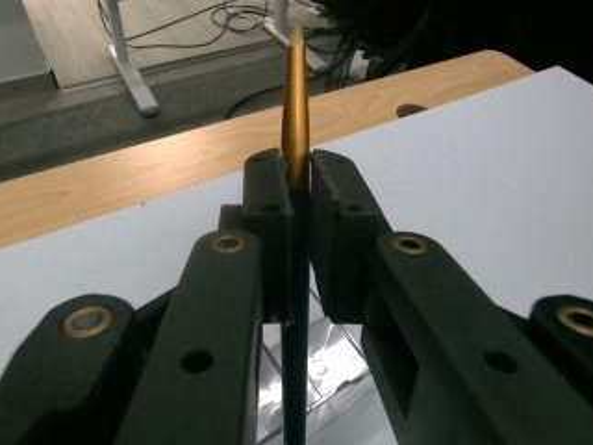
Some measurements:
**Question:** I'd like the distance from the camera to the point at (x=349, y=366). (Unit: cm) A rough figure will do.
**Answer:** 27 cm

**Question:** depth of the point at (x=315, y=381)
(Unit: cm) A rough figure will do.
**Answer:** 26 cm

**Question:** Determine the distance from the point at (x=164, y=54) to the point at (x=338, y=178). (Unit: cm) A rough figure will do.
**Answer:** 192 cm

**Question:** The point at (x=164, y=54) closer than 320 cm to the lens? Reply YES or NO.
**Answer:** YES

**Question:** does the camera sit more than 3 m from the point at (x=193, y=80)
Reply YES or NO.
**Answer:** NO

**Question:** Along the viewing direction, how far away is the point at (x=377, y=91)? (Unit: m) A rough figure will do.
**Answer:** 0.53 m

